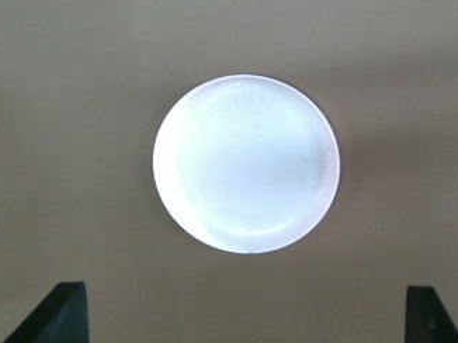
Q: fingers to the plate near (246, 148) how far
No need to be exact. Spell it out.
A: thirty-nine centimetres
